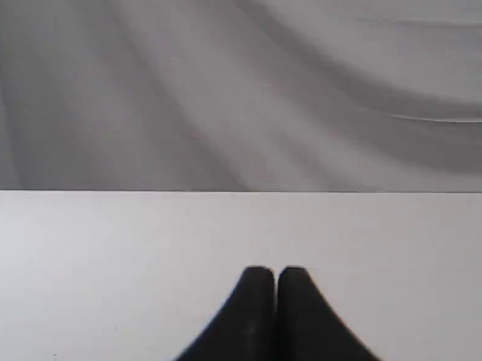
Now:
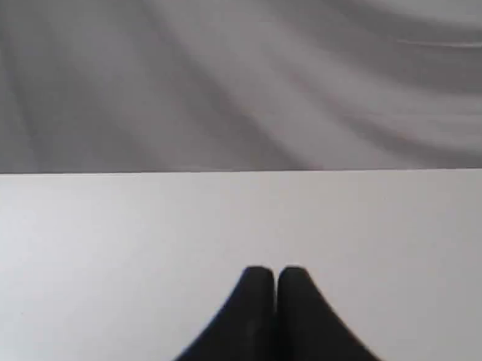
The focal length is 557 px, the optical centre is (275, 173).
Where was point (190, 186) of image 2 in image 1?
[183, 202]
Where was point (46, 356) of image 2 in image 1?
[17, 336]
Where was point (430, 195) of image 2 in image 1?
[427, 213]
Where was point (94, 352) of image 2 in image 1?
[69, 333]
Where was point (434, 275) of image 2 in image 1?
[432, 276]
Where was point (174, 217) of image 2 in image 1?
[165, 224]
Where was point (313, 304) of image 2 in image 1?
on the gripper
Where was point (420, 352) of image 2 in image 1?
[419, 339]
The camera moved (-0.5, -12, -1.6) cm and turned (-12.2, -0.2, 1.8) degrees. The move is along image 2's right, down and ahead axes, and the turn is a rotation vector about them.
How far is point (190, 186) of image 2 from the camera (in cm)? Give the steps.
In image 1: (183, 202)
Lens distortion: small
Corrected for the turn = (183, 202) rotated by (12.2, 0.2, -1.8) degrees = (183, 86)
Parallax in y = 86 − 186 = -100 px
Pixels from centre = 86 − 173 = -87 px
Depth = (focal length × move down − pixels from centre × move ahead) / parallax = (557 × (-12) − (-87) × (-1.6)) / (-100) = (-6684 − 139.2) / (-100) = -6823.2 / (-100) = 68.2 cm
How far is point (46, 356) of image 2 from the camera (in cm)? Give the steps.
In image 1: (17, 336)
Lens distortion: small
Corrected for the turn = (17, 336) rotated by (12.2, 0.2, -1.8) degrees = (33, 220)
Parallax in y = 220 − 356 = -136 px
Pixels from centre = 220 − 173 = 47 px
Depth = (focal length × move down − pixels from centre × move ahead) / parallax = (557 × (-12) − 47 × (-1.6)) / (-136) = (-6684 − (-75.2)) / (-136) = -6608.8 / (-136) = 48.6 cm
